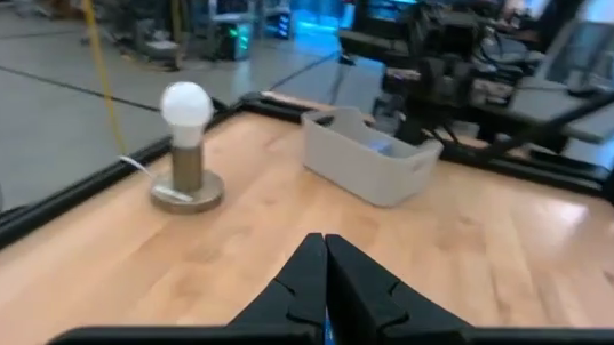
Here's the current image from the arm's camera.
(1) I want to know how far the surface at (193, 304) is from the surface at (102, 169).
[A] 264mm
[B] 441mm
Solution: A
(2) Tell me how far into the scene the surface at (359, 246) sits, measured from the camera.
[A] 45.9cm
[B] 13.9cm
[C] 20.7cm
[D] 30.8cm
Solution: A
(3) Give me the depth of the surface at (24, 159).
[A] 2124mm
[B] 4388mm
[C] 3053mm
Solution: A
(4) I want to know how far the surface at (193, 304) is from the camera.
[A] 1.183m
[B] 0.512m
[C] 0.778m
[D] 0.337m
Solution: D
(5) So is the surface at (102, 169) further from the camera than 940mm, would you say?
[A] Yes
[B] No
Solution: B
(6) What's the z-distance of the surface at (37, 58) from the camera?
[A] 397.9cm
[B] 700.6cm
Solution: A
